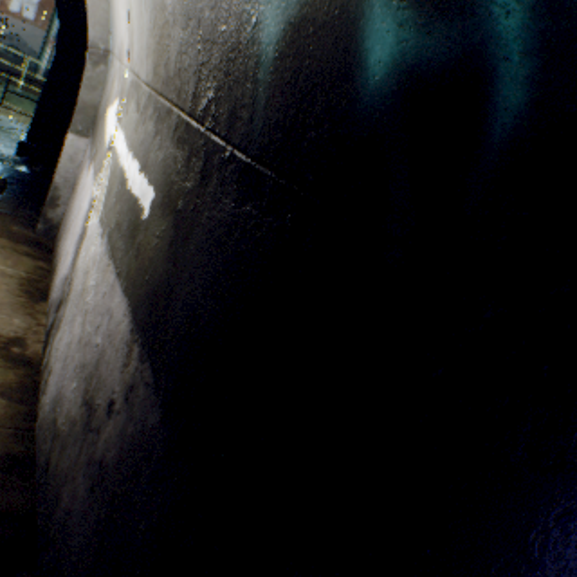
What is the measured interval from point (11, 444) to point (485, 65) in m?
3.41

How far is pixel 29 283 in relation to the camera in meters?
5.58

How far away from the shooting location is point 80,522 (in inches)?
98.3

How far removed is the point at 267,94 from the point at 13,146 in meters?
13.9

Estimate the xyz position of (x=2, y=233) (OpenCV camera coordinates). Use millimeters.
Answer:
(-3126, -606, 6422)

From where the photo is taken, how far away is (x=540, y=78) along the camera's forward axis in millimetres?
1133

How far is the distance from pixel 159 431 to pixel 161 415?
6 cm

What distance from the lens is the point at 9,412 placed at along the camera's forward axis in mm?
3774

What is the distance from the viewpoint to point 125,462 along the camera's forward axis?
2254 mm

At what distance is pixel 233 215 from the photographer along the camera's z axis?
1.85 meters

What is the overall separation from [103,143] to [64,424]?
8.90 feet

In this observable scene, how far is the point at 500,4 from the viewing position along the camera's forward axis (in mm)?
1120

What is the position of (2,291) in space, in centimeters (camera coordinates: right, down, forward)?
(-254, 2, 521)

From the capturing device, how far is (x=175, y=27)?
244 cm

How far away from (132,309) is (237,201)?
0.98 meters

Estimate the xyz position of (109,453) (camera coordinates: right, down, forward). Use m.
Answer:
(-0.73, 0.68, 2.40)

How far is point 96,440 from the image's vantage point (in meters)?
2.56
